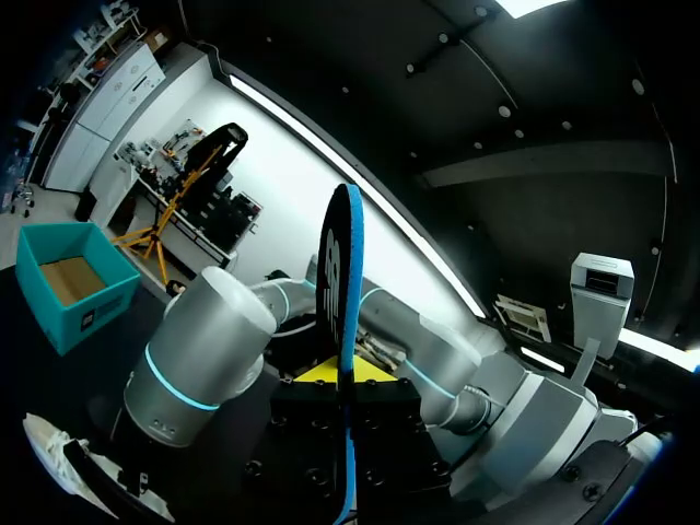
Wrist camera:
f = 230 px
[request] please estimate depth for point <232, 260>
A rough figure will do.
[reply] I'd say 103 inches.
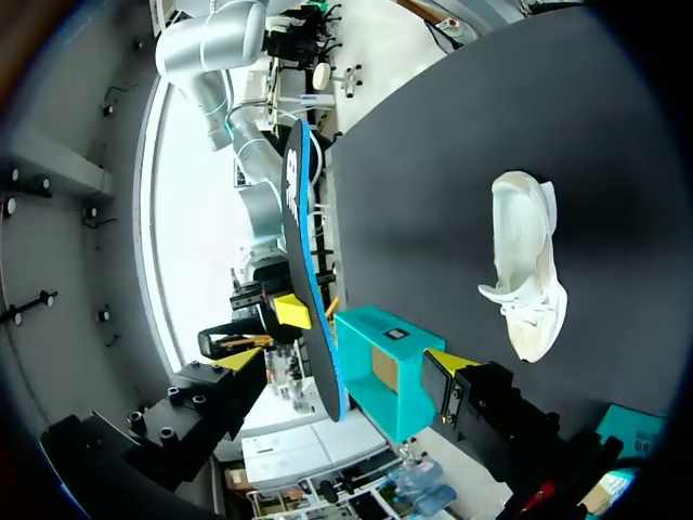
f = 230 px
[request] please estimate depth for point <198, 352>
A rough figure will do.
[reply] I'd say 105 inches.
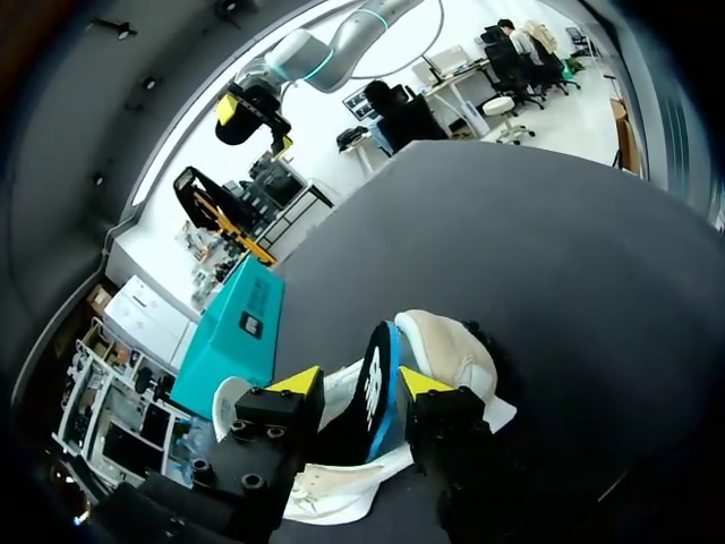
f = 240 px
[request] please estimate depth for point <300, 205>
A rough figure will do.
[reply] I'd say 117 inches.
